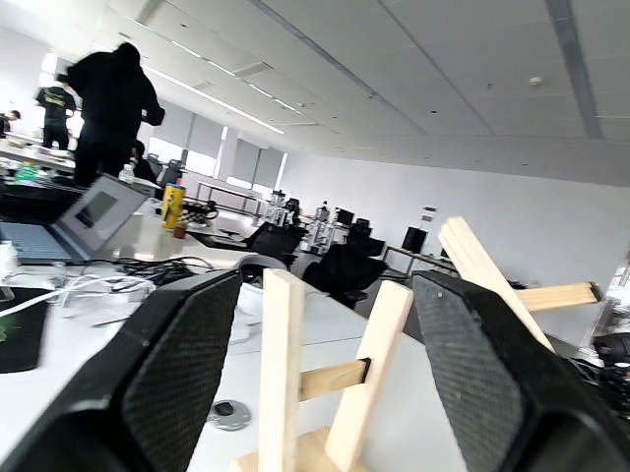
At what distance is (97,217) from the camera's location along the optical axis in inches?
33.13

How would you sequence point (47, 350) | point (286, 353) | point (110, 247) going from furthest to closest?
point (110, 247)
point (47, 350)
point (286, 353)

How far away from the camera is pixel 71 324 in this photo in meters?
0.491

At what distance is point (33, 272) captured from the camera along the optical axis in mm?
616

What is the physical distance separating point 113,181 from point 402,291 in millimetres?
972

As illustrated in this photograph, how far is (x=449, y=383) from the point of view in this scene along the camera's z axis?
0.074 m

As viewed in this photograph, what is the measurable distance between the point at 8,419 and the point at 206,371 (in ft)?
1.282

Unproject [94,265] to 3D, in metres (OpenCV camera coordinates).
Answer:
(-0.571, 0.019, 0.752)

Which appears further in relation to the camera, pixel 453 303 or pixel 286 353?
pixel 286 353

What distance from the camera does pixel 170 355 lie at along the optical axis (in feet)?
0.201

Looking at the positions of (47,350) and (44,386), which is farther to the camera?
(47,350)

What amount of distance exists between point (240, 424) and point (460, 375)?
1.273 feet

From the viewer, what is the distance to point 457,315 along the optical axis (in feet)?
0.228

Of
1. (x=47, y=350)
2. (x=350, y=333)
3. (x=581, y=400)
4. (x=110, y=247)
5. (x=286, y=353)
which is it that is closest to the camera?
(x=581, y=400)

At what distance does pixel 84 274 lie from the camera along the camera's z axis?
683 millimetres

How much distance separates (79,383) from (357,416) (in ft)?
1.120

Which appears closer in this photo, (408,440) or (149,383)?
(149,383)

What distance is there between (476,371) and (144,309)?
7.2 cm

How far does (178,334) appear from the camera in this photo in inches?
2.52

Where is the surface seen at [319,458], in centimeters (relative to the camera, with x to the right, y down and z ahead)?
(-0.3, 22.8, 34.1)

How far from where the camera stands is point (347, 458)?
1.099 ft

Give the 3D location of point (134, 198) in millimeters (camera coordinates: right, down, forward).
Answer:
(-521, -168, 829)

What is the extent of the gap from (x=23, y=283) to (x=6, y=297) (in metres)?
0.069
